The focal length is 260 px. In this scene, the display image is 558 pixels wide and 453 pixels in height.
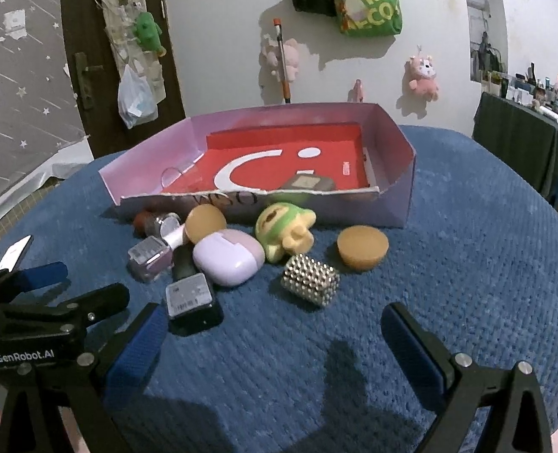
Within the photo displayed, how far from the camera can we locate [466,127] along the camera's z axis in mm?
1177

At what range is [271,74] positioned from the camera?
3.974 ft

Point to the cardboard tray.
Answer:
[395,174]

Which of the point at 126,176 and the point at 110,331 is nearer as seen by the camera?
the point at 110,331

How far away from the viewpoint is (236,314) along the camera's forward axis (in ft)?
0.524

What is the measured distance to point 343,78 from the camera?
1207mm

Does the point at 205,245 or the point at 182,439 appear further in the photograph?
the point at 205,245

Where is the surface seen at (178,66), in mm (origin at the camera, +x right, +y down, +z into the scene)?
(-614, -998, 1294)

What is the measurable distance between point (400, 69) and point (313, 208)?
137.2 centimetres

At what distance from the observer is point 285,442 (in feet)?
0.302

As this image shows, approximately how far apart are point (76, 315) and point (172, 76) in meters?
1.622

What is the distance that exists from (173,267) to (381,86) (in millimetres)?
1426

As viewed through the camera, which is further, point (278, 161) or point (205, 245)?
point (278, 161)

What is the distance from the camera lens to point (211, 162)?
38.6 cm

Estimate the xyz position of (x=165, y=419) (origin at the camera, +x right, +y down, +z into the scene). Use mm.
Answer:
(-61, 105, 102)

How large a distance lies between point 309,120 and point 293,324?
0.318m

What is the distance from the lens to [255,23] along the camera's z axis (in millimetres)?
1087

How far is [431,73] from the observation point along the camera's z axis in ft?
3.246
